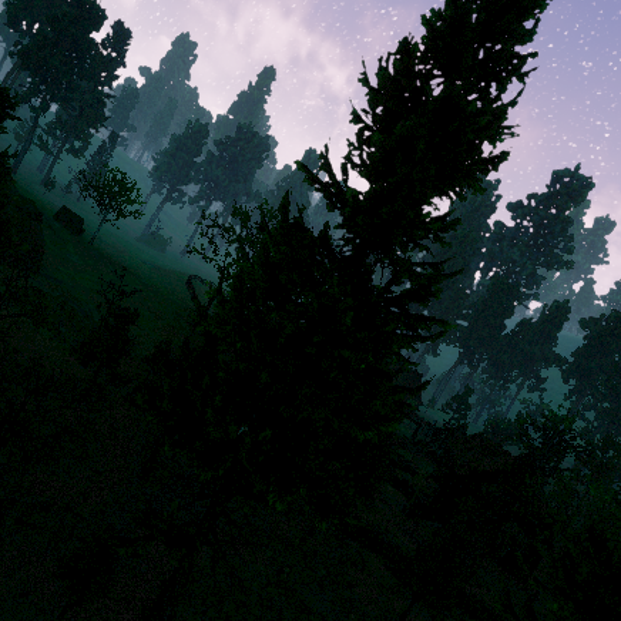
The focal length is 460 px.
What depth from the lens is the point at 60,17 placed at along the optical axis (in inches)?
3021

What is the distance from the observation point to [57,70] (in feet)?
236

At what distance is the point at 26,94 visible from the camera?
2786 inches

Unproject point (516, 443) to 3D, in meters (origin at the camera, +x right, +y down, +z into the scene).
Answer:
(34.97, 22.85, 78.77)

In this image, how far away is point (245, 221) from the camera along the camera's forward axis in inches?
1884

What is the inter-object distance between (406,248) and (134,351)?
3041cm

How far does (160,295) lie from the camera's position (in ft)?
189

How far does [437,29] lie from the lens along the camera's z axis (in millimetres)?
13337

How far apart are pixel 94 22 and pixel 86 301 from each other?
57.8 meters

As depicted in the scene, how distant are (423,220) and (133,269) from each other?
58929 millimetres

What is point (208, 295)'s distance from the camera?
2384 cm

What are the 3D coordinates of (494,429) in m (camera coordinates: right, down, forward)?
(29.21, 19.04, 73.40)

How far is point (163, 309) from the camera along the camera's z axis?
170 ft

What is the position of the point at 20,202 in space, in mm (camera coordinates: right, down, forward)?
(-22456, -8287, 34556)

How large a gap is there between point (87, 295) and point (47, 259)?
6251 millimetres

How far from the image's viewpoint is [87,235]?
2661 inches
